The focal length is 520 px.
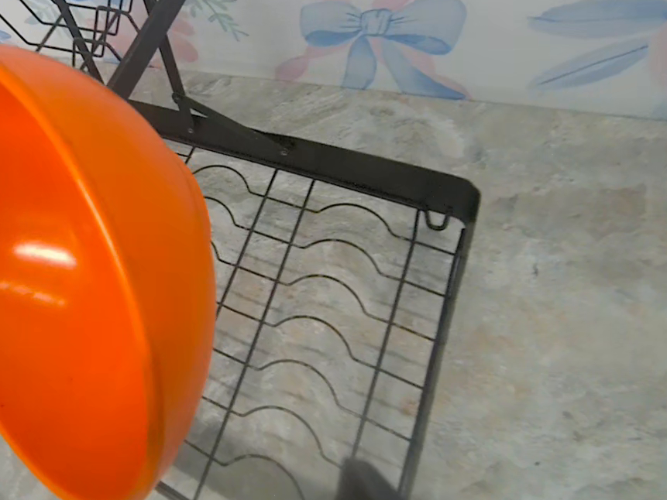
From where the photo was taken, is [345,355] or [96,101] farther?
[345,355]

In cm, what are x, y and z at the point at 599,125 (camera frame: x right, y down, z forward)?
(21.8, -10.6, 55.2)

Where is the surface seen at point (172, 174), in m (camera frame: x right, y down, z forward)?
(-0.036, -0.016, 0.113)

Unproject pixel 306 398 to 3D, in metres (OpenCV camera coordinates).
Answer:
(-0.026, 0.108, 0.437)

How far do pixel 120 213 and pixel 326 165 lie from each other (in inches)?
15.20

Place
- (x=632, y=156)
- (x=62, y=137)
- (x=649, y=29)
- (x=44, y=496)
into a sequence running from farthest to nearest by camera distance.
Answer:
(x=632, y=156) > (x=649, y=29) > (x=44, y=496) > (x=62, y=137)

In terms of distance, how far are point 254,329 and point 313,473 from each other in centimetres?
10.9

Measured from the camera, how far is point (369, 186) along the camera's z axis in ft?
1.57

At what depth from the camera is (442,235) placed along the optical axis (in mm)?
484

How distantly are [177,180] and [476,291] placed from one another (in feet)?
1.30

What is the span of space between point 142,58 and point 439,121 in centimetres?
34.4

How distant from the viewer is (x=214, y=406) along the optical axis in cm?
42.9

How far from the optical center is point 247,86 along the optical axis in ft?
1.90

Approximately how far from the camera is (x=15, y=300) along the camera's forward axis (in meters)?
0.15

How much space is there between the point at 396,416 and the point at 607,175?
0.869 ft

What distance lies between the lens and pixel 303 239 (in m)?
0.48

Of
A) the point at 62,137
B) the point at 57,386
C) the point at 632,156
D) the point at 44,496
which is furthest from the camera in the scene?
the point at 632,156

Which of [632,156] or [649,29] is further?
[632,156]

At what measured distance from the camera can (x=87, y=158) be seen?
84mm

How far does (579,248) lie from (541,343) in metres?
0.08

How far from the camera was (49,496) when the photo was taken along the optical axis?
1.290ft

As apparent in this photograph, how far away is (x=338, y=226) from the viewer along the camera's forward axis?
19.09 inches
